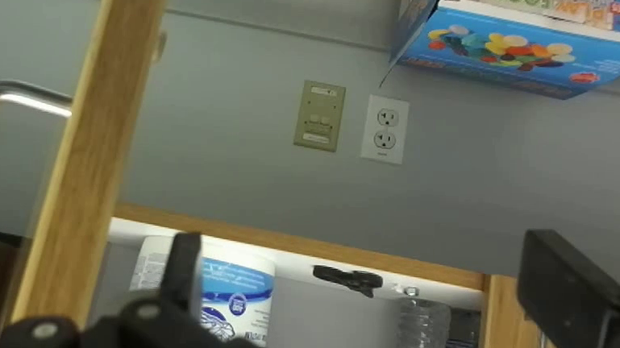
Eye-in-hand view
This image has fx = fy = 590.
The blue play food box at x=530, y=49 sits 83 cm from the camera.
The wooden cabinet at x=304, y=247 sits 61 cm from the camera.
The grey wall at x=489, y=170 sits 102 cm from the camera.
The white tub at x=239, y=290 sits 64 cm from the camera.
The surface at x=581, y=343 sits 14 cm from the camera.
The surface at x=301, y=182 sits 97 cm from the camera.
